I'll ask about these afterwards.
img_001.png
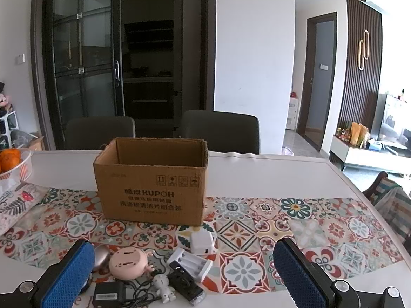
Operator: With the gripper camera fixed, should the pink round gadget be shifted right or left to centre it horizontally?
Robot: right
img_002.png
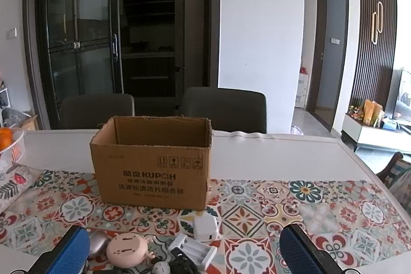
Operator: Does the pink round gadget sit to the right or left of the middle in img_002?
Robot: left
